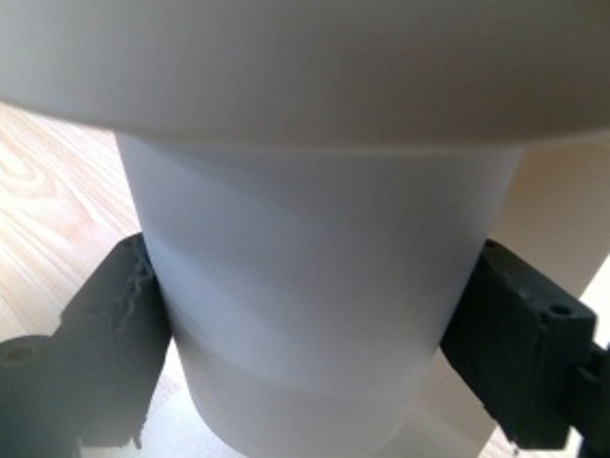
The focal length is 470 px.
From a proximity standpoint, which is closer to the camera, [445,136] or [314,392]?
[445,136]

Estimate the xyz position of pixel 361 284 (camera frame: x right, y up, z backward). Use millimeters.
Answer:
(7, -7, -62)

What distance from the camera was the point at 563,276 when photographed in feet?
0.339

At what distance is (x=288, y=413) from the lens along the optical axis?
0.258 ft

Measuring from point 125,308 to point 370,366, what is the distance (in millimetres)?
40

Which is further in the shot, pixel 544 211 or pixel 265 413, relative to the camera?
pixel 544 211

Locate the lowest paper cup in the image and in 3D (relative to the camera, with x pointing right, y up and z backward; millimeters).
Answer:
(312, 269), at (1, -5, -59)

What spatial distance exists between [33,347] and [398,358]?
0.177ft

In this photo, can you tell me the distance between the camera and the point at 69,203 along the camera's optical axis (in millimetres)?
306

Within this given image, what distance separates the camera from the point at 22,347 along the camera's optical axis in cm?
5.9

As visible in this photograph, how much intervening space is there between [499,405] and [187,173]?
0.063m

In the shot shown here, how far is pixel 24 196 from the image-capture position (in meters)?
0.307

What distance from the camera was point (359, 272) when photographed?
0.060 m

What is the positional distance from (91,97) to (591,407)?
2.92 inches

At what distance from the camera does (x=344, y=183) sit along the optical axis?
0.168ft

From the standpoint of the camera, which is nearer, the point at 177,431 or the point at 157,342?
the point at 157,342

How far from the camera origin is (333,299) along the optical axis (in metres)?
0.063

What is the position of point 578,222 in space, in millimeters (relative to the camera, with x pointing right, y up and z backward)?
(58, 1, -106)
